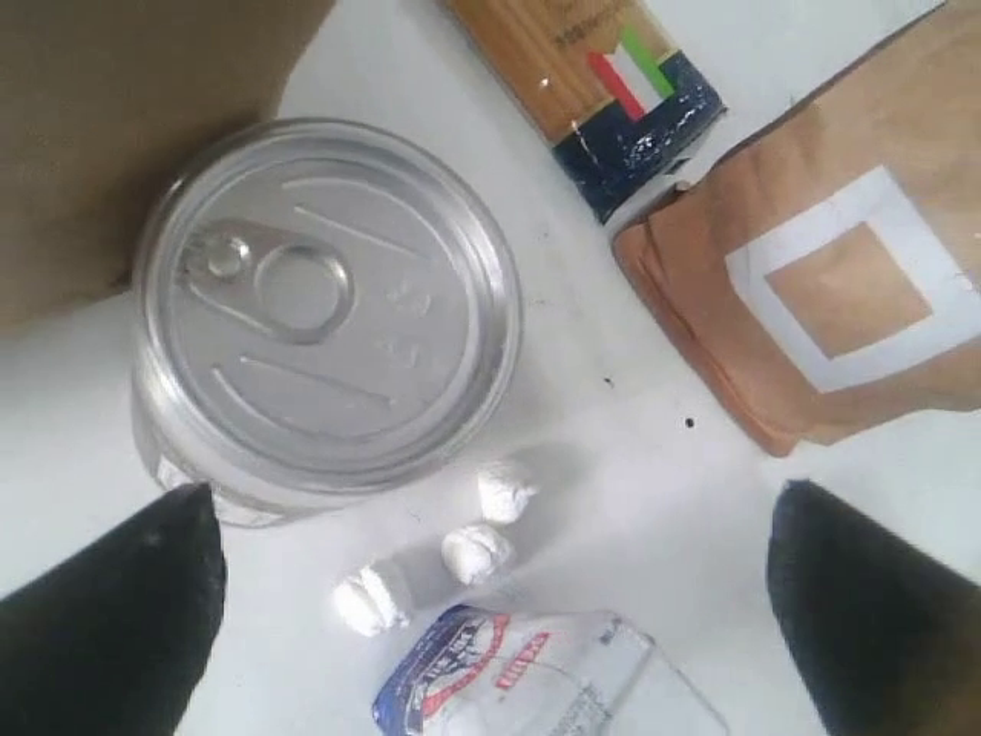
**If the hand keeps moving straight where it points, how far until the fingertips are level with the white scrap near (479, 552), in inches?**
4.4 inches

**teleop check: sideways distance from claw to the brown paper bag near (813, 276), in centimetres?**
right by 11.1 centimetres

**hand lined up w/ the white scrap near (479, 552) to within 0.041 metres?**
no

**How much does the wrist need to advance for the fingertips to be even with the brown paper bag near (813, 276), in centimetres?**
15.3 centimetres

